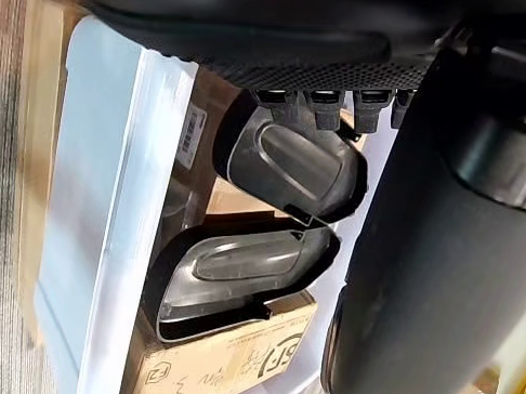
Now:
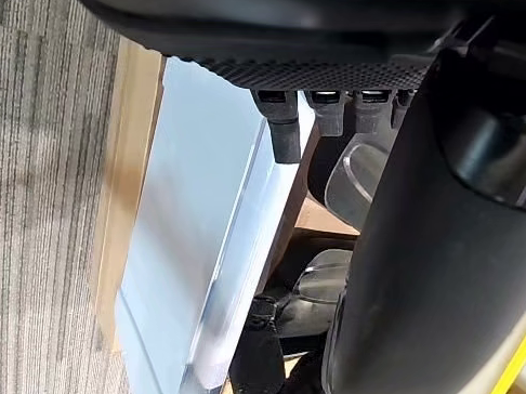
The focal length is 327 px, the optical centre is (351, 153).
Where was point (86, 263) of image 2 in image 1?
[6, 259]
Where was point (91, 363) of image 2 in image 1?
[23, 362]
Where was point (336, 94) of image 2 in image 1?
on the gripper
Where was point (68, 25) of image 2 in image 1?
out of view
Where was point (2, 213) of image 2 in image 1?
out of view
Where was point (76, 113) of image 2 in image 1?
out of view
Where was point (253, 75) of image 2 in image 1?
on the gripper
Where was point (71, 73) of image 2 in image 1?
out of view
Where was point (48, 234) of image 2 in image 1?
out of view
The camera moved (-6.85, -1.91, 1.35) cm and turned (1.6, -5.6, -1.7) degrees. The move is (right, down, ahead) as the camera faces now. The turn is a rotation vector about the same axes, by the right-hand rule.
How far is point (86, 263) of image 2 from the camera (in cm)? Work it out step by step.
Same point in image 1: (6, 259)
Lens distortion: too large to triangulate
Depth: about 66.4 cm
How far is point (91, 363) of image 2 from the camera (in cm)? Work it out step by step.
Same point in image 1: (23, 362)
Lens distortion: too large to triangulate
Depth: about 75.9 cm
